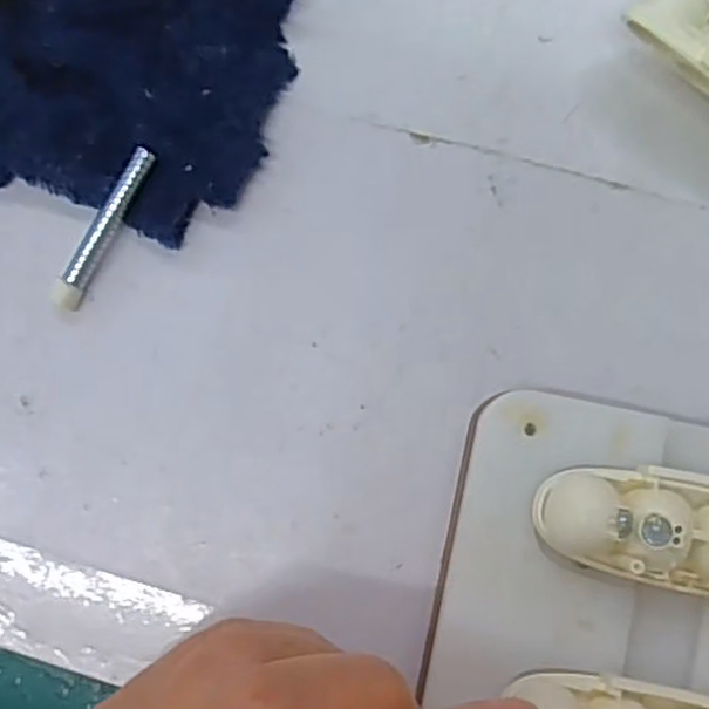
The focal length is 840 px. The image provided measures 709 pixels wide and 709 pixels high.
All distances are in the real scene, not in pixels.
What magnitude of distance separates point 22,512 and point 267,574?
0.07m

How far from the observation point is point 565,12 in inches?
8.98

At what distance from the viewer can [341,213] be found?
0.727 feet

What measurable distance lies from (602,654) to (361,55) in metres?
0.16

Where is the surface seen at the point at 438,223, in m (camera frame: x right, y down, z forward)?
(0.021, -0.034, 0.221)

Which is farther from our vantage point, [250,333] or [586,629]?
[250,333]

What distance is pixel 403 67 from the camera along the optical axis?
22.8 centimetres

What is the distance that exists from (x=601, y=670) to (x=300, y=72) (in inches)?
6.52

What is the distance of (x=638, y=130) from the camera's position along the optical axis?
22.4cm

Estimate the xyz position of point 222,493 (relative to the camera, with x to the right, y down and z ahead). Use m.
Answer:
(-0.034, 0.036, 0.213)

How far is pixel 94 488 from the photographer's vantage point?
0.21 m

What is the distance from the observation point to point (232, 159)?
216mm

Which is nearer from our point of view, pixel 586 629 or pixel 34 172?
pixel 586 629

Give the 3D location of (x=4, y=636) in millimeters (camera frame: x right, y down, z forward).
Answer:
(-89, 72, 207)

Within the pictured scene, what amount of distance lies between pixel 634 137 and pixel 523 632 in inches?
5.02

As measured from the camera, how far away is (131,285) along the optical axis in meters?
0.22

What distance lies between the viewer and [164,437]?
0.21 meters

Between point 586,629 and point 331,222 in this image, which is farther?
point 331,222

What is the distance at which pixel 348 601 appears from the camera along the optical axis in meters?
0.21

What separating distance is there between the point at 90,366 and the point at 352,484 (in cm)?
7.5

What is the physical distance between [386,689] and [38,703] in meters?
0.10
